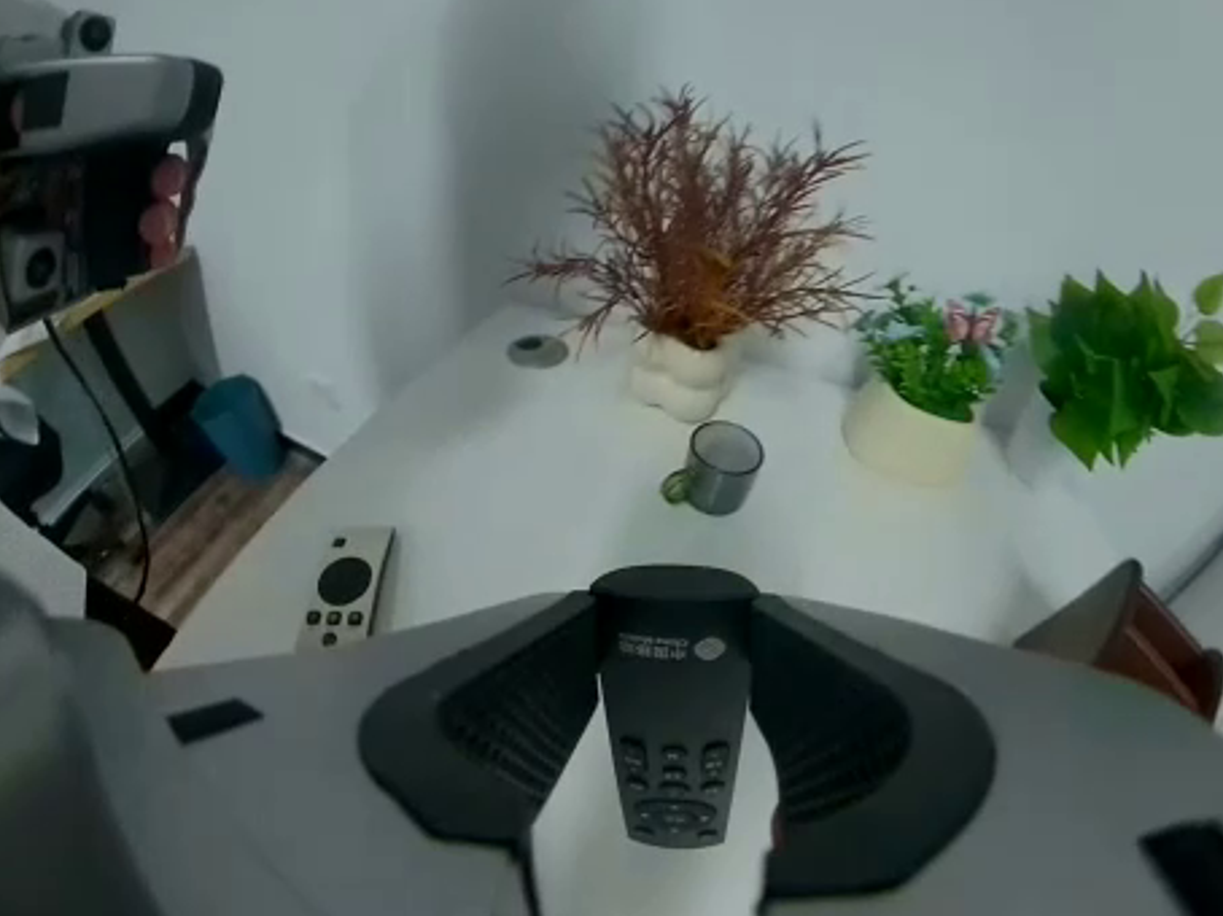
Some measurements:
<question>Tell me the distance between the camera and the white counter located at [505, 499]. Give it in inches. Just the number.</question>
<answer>11.4</answer>
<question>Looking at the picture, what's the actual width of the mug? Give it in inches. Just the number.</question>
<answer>2.1</answer>
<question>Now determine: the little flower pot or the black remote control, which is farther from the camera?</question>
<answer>little flower pot</answer>
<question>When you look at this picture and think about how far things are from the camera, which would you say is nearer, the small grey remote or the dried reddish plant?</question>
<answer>small grey remote</answer>
